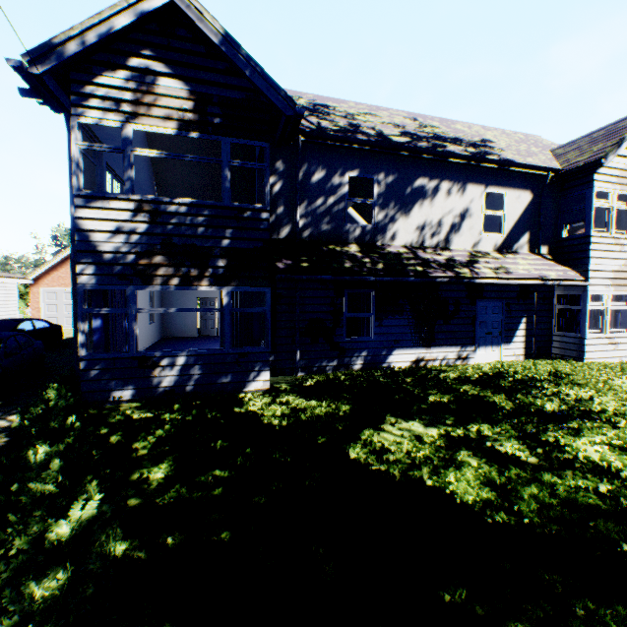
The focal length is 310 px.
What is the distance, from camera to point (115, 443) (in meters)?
5.60

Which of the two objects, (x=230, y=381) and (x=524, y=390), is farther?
(x=524, y=390)

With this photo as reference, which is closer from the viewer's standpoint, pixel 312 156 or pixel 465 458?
pixel 465 458

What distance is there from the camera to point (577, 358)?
36.5 ft

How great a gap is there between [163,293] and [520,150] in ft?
59.8

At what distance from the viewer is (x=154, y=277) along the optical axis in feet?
23.5

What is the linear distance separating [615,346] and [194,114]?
15310 mm

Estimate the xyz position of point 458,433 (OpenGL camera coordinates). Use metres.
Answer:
(2.71, -2.25, -5.89)

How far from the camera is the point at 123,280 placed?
6999mm

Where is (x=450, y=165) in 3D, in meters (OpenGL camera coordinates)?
(4.52, 4.87, -10.38)

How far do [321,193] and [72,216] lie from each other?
6.36 metres

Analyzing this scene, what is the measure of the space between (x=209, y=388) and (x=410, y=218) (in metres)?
7.86

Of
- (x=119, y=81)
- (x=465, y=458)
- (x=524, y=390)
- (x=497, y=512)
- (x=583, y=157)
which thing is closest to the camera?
(x=497, y=512)

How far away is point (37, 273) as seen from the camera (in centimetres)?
2247

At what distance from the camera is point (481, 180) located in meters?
10.7

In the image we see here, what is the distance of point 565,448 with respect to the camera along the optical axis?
5585 mm

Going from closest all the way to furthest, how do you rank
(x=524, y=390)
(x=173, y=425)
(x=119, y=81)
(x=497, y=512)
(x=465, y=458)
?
(x=497, y=512), (x=465, y=458), (x=173, y=425), (x=119, y=81), (x=524, y=390)

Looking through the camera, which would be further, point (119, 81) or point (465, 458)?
point (119, 81)

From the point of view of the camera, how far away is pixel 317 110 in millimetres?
11395

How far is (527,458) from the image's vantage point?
17.0 feet

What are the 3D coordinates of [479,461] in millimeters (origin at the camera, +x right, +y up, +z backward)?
(2696, -2392, -5100)

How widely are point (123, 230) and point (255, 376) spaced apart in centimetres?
446

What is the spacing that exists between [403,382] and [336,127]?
793cm
